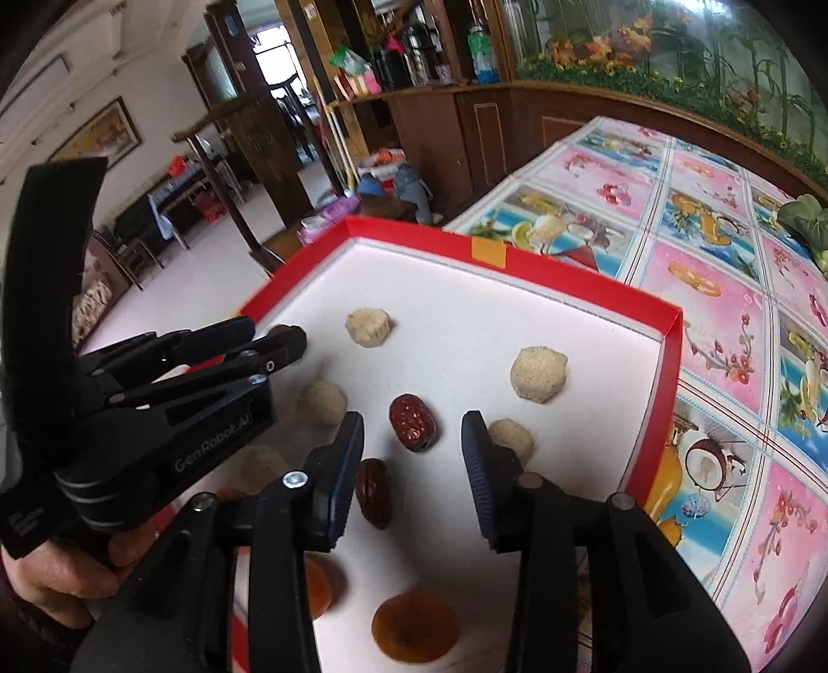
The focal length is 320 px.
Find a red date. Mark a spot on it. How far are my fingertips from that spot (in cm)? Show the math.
Where the fingertips would meet: at (413, 429), depth ≈ 12.9 cm
Red date: at (412, 422), depth ≈ 13.7 cm
Forward = object depth - fingertip depth = 13.7 - 12.9 = 0.8 cm
Right of the fingertips ≈ 0.0 cm
Down from the fingertips ≈ -0.1 cm
Distance = sqrt(forward^2 + right^2 + down^2) = sqrt(0.8^2 + 0.0^2 + (-0.1)^2) = 0.8 cm
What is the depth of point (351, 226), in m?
0.257
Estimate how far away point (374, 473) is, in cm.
12.6
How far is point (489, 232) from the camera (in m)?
0.245
